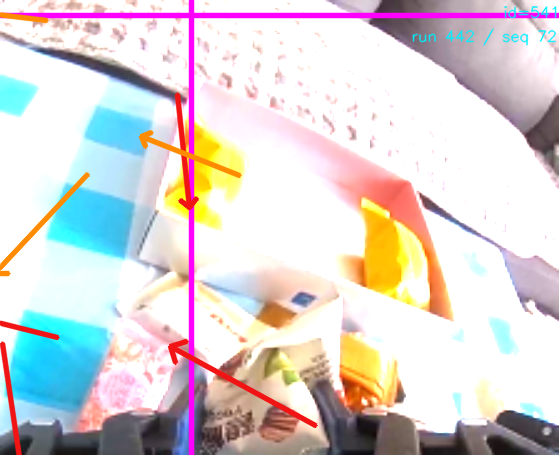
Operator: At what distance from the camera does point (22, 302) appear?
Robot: 23.1 cm
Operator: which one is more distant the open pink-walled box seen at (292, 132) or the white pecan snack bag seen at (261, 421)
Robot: the open pink-walled box
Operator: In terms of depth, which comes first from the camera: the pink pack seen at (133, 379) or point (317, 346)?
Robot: point (317, 346)
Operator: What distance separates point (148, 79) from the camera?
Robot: 42.7 cm
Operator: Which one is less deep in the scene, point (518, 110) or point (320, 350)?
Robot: point (320, 350)
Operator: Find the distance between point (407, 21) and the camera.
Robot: 95.6 cm
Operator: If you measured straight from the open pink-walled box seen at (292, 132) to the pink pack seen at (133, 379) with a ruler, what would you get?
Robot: 30.3 cm
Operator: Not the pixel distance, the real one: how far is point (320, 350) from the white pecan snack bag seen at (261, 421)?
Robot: 3.0 cm
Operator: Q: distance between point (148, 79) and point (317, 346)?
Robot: 37.0 cm
